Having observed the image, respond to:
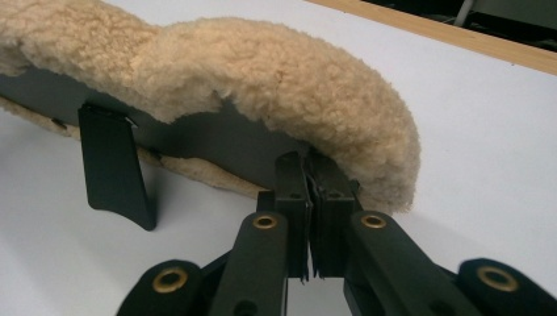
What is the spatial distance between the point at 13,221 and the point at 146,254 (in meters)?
0.10

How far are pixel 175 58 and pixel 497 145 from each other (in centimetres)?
25.4

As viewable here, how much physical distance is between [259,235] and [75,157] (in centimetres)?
21.7

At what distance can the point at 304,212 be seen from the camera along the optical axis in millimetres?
77

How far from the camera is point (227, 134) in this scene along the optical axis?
13.7 centimetres

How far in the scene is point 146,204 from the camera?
0.575 ft

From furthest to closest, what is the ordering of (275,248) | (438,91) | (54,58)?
(438,91), (54,58), (275,248)

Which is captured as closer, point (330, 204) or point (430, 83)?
point (330, 204)

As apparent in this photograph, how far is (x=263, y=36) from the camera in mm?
95

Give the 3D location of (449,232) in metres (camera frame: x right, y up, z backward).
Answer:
(0.109, -0.047, -0.180)

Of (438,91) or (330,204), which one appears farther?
(438,91)

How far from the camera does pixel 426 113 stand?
0.832ft

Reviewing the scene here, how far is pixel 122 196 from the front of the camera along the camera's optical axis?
177 millimetres

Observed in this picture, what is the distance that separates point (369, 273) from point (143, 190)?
0.495 ft

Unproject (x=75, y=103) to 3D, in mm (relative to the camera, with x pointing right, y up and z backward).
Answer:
(-120, 32, -169)

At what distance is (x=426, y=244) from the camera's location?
0.573 feet

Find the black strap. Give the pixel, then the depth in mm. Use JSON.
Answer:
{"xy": [120, 166], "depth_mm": 169}

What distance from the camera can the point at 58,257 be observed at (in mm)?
169
